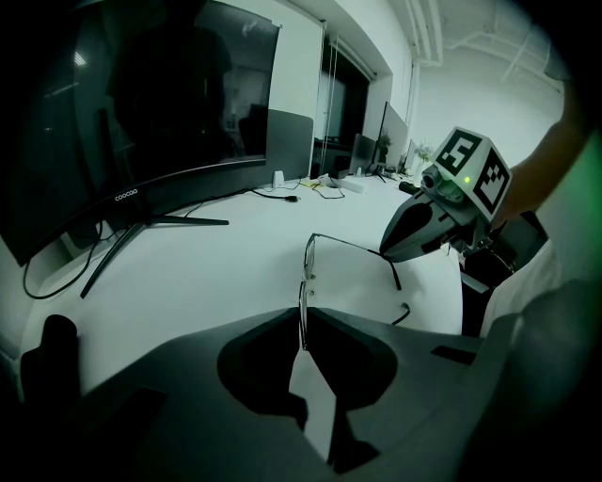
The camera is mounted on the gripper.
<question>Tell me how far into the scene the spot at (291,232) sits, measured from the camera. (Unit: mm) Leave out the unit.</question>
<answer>284</answer>
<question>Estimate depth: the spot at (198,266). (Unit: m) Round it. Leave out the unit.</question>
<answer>0.19</answer>
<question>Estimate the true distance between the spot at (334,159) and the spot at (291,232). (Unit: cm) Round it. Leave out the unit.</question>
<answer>123</answer>
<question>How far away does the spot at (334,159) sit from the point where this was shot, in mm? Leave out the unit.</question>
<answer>1209</answer>
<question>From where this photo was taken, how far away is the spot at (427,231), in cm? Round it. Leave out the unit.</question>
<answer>14</answer>
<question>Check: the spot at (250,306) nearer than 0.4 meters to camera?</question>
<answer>yes</answer>
